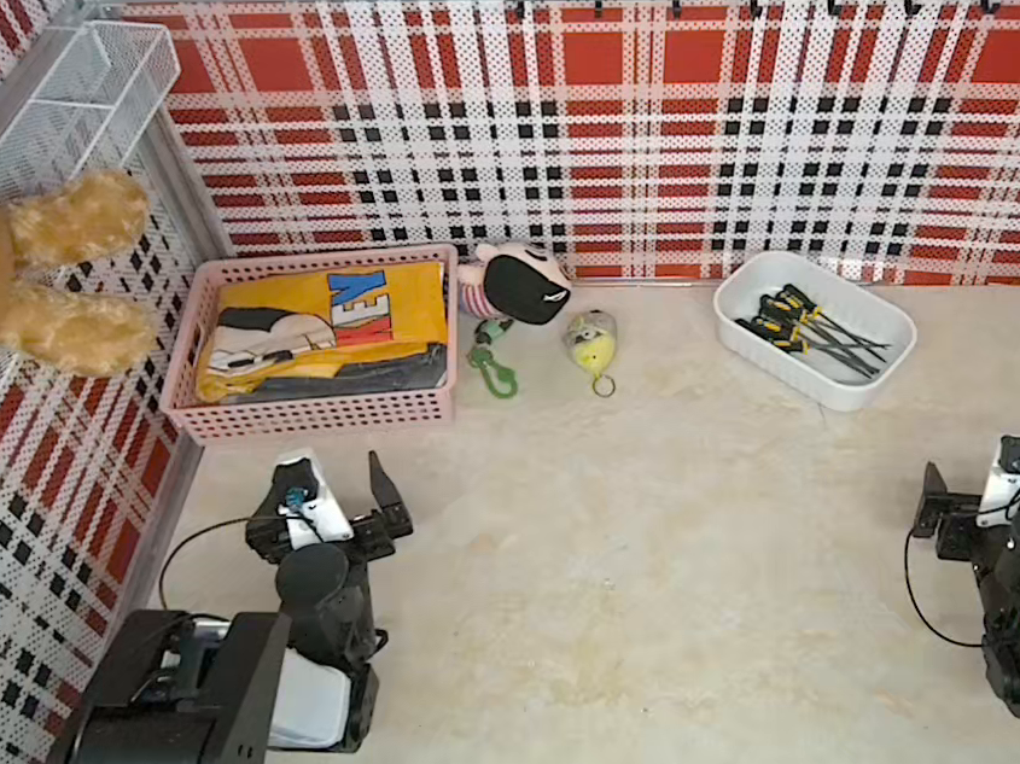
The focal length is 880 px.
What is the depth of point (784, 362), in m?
1.09
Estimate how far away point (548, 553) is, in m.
0.98
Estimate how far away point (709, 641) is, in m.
0.92
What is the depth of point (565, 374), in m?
1.14
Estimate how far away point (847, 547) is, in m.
0.99
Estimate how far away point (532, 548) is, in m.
0.98
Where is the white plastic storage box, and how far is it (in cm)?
(837, 339), 117.9 cm
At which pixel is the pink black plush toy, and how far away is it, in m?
(502, 281), 1.095 m
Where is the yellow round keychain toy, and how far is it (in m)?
(590, 334), 1.125 m
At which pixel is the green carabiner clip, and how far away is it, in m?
(503, 382), 1.136 m
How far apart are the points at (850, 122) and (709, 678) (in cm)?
68.2
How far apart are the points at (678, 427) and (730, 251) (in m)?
0.31
